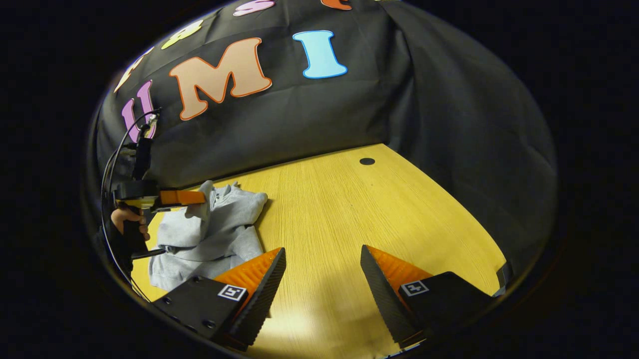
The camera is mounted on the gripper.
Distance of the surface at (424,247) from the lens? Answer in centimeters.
23.4 centimeters

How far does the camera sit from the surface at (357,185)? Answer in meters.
0.448 meters

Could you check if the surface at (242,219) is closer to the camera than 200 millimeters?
No

